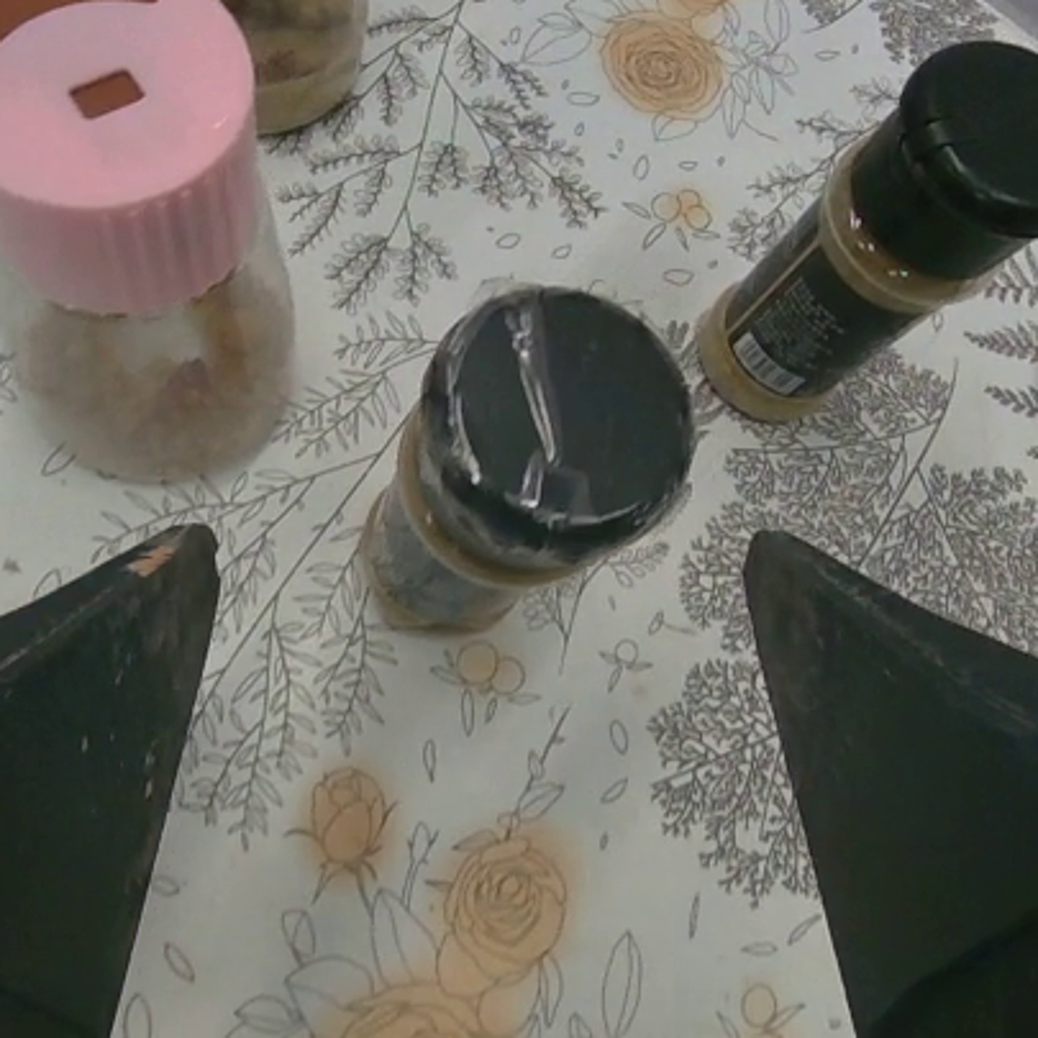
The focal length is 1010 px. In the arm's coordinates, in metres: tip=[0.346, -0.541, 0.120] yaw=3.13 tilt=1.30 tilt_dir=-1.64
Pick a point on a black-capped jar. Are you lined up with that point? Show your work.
Black-capped jar: pixel (547, 436)
Spot straight below the gripper: (480, 553)
Error right in the picture ≈ 0.006 m
Error up in the picture ≈ 0.013 m
Picture right, in the arm's axes = (cos(yaw), sin(yaw)) = (cos(3.13), sin(3.13)) = (-1.000, 0.012)
Picture up, in the arm's axes = (-sin(yaw), cos(yaw)) = (-0.012, -1.000)
Move = error right × picture right + error up × picture up = 0.006 × (-1.000, 0.012) + 0.013 × (-0.012, -1.000) = (-0.006, -0.013) m
Goal = tip + move = (0.346, -0.541) + (-0.006, -0.013) = (0.340, -0.554) m
Distance to move = √((-0.006)² + (-0.013)²) = 0.014 m
Lined up (within 0.02 m)? 0.014 < 0.02, so yes
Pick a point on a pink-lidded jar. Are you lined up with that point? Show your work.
Pink-lidded jar: pixel (85, 75)
Spot straight below the gripper: (480, 553)
Error right in the picture ≈ -0.063 m
Error up in the picture ≈ 0.062 m
Picture right, in the arm's axes = (cos(yaw), sin(yaw)) = (cos(3.13), sin(3.13)) = (-1.000, 0.012)
Picture up, in the arm's axes = (-sin(yaw), cos(yaw)) = (-0.012, -1.000)
Move = error right × picture right + error up × picture up = -0.063 × (-1.000, 0.012) + 0.062 × (-0.012, -1.000) = (0.062, -0.063) m
Goal = tip + move = (0.346, -0.541) + (0.062, -0.063) = (0.408, -0.604) m
Distance to move = √(0.062² + (-0.063)²) = 0.088 m
Lined up (within 0.02 m)? 0.088 ≥ 0.02, so no
